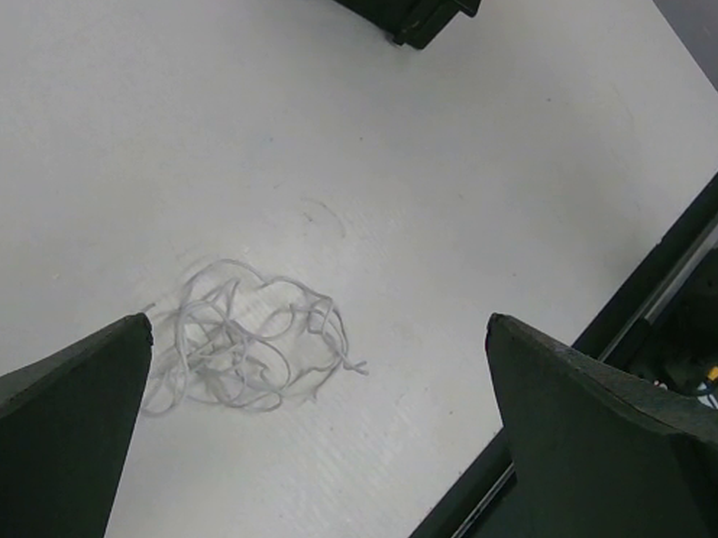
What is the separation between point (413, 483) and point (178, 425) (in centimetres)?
18.3

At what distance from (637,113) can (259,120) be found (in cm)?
41.0

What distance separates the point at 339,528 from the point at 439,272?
213 millimetres

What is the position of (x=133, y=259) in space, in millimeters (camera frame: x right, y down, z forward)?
(-156, -6, 383)

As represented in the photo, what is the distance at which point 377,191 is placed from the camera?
0.469 meters

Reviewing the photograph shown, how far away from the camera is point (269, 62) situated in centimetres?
45.0

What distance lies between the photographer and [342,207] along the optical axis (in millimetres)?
454

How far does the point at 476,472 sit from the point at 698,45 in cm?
57.9

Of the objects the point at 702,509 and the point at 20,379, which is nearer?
the point at 702,509

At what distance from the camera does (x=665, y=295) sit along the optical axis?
572mm

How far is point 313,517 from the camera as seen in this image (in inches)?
15.86

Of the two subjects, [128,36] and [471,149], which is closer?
[128,36]

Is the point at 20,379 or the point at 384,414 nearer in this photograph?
the point at 20,379

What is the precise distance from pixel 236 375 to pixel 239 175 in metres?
0.148

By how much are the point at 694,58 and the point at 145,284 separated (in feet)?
2.278

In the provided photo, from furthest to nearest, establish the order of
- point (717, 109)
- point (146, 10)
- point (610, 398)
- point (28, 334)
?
point (717, 109), point (146, 10), point (28, 334), point (610, 398)

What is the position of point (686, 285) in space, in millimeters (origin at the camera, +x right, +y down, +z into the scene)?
(327, 16, 585)

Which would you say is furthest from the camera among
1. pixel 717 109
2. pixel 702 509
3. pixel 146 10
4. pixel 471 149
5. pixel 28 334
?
pixel 717 109

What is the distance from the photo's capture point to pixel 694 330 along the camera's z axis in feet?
1.783

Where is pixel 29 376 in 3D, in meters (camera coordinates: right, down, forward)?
(-0.058, 0.019, 0.097)

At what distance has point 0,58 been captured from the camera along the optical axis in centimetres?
36.9

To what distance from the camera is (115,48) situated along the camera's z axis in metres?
0.402

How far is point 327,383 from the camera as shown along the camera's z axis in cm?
42.4
